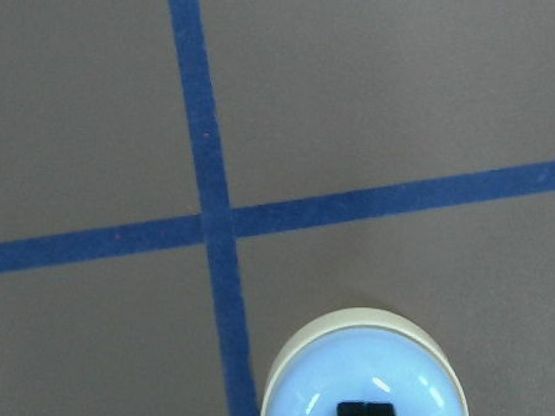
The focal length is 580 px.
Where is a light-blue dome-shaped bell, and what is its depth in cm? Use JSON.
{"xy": [359, 365], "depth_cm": 16.2}
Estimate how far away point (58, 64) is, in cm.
19.3
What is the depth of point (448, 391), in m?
0.164
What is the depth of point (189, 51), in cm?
19.3
